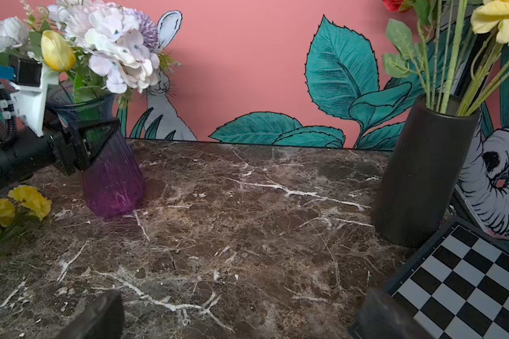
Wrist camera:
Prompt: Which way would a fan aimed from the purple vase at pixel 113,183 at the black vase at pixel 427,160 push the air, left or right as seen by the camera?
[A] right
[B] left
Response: A

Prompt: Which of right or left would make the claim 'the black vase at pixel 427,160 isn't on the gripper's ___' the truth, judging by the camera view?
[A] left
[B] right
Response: A

